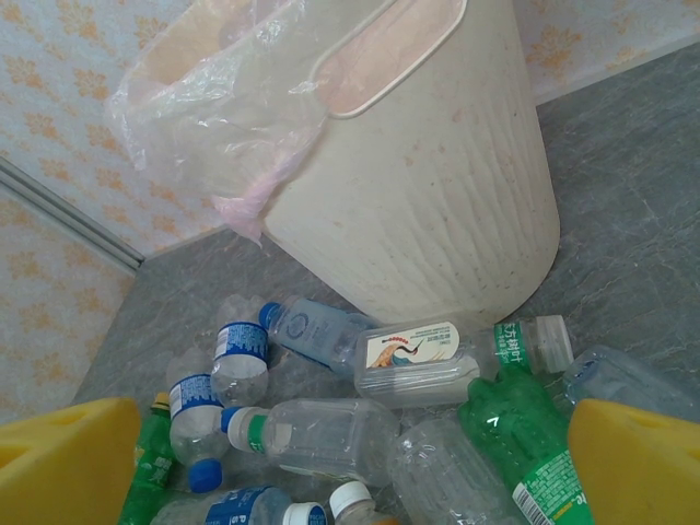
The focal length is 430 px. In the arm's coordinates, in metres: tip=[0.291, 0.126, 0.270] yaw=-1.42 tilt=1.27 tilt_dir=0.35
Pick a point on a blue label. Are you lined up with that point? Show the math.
Blue label: at (193, 393)
Spot straight below the gripper: below the picture
Error right in the picture ~ -0.326 m
Error up in the picture ~ 0.169 m
Picture right, in the arm's axes = (cos(yaw), sin(yaw)) = (cos(-1.42), sin(-1.42)) = (0.150, -0.989)
Picture up, in the arm's axes = (-sin(yaw), cos(yaw)) = (0.989, 0.150)
Move = error right * picture right + error up * picture up = -0.326 * (0.150, -0.989) + 0.169 * (0.989, 0.150) = (0.118, 0.348) m
New position = tip + move = (0.291, 0.126) + (0.118, 0.348) = (0.409, 0.474) m
Distance to move = sqrt(0.118**2 + 0.348**2) = 0.367 m
Lined up (within 0.02 m)? 0.367 >= 0.02, so no
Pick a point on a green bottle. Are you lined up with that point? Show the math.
Green bottle: at (511, 420)
Spot straight below the gripper: below the picture
Error right in the picture ~ -0.010 m
Error up in the picture ~ 0.072 m
Picture right, in the arm's axes = (cos(yaw), sin(yaw)) = (cos(-1.42), sin(-1.42)) = (0.150, -0.989)
Picture up, in the arm's axes = (-sin(yaw), cos(yaw)) = (0.989, 0.150)
Move = error right * picture right + error up * picture up = -0.010 * (0.150, -0.989) + 0.072 * (0.989, 0.150) = (0.070, 0.021) m
New position = tip + move = (0.291, 0.126) + (0.070, 0.021) = (0.361, 0.147) m
Distance to move = sqrt(0.070**2 + 0.021**2) = 0.073 m
Lined up (within 0.02 m)? 0.073 >= 0.02, so no
